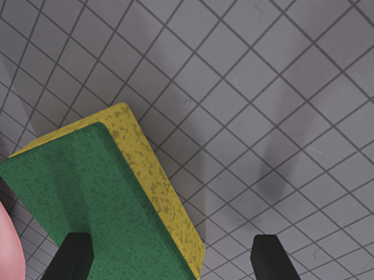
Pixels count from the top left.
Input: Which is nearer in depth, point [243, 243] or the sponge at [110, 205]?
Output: The sponge at [110, 205]
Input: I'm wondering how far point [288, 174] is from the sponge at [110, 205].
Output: 7.2 cm
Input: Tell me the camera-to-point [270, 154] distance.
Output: 10.9 cm
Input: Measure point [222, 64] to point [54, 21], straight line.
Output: 6.5 cm
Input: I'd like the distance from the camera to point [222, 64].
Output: 9.7 cm
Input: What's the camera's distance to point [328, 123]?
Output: 9.9 cm
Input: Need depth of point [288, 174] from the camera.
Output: 11.1 cm
